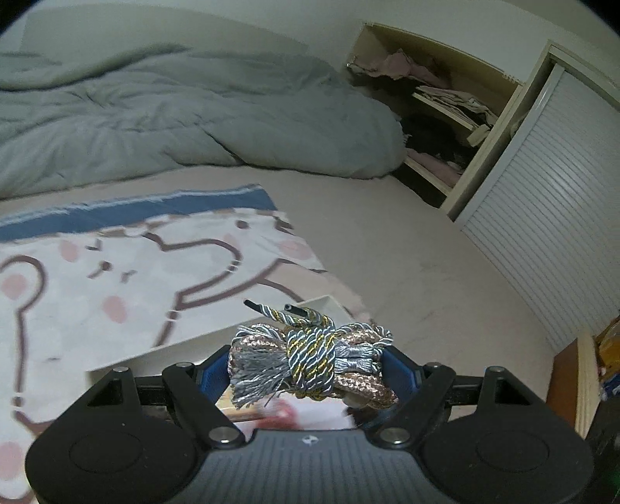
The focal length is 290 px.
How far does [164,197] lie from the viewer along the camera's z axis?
49.0cm

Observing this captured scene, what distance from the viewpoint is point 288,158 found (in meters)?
0.74

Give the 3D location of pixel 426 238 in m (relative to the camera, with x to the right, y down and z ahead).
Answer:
(0.343, -0.129, 0.793)

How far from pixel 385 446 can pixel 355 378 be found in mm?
74

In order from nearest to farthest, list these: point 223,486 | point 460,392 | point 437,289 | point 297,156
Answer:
point 223,486, point 460,392, point 437,289, point 297,156

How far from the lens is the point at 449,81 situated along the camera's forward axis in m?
1.06

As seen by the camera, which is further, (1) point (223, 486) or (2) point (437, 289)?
(2) point (437, 289)

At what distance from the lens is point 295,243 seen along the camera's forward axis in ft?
1.68

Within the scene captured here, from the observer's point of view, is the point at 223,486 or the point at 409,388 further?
the point at 409,388

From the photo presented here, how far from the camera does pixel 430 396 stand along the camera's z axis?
77 millimetres

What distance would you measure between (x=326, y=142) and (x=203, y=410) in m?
0.89

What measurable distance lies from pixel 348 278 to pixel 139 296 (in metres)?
0.36

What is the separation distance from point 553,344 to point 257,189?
1043mm

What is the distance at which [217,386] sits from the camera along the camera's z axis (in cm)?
11.5

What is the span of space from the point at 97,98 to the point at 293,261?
27.30 inches

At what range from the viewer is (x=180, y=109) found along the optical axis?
533 millimetres

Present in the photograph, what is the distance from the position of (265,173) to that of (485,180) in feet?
2.51

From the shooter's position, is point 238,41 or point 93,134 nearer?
point 93,134

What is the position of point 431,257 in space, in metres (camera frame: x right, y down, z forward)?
(0.331, -0.067, 0.729)

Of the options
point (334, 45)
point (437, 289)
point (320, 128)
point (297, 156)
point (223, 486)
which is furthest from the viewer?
point (334, 45)

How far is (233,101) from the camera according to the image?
662mm

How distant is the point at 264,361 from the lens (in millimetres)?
125

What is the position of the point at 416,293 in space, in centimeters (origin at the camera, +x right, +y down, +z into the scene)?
(23.0, 2.4, 59.2)
